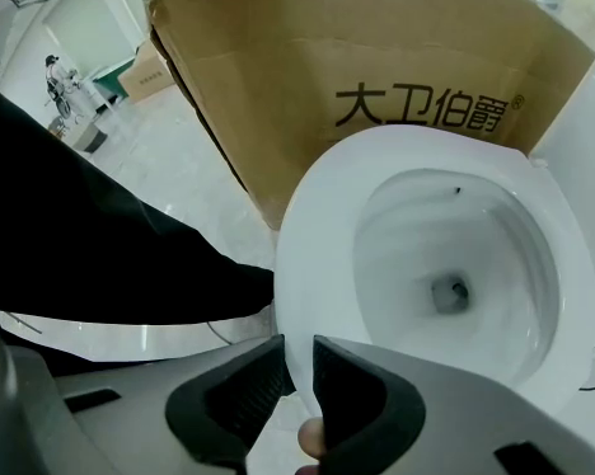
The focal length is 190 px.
The spot at (282, 142): less than 30 in from camera?
1. Yes 2. No
-> 1
The spot at (209, 88): less than 14 in from camera?
1. No 2. Yes
-> 2
The spot at (237, 371): less than 4 in from camera?
1. Yes 2. No
-> 1
The spot at (200, 230): less than 20 in from camera?
1. No 2. Yes
-> 1
The spot at (402, 98): less than 20 in from camera?
1. Yes 2. No
-> 1
